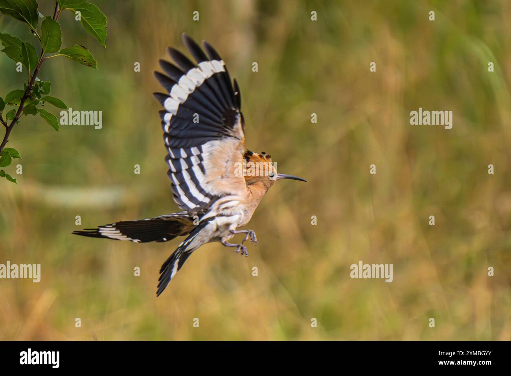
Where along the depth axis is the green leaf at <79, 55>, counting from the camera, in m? 1.03
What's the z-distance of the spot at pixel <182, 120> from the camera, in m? 1.35
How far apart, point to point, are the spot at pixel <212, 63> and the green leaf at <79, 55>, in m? 0.33
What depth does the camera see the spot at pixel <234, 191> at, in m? 1.36
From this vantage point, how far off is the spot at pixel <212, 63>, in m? 1.32
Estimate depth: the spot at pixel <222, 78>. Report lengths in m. 1.34
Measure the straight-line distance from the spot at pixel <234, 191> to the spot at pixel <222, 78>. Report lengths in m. 0.20
